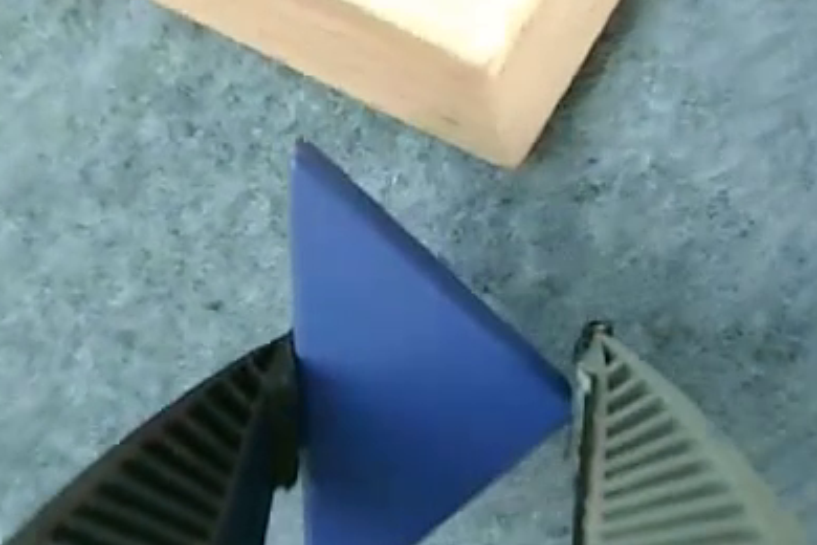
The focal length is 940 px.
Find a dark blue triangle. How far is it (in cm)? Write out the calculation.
Location: (424, 393)
Edges: (303, 381), (552, 368)
Size in pixels = sqrt((552 - 303)^2 + (381 - 368)^2) = 249 px
Actual size ≈ 3.2 cm
Depth = focal length * actual size / size in pixels = 940 * 3.2 / 249 = 12.1 cm
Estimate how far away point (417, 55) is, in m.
0.130
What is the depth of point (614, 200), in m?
0.145
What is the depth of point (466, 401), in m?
0.119
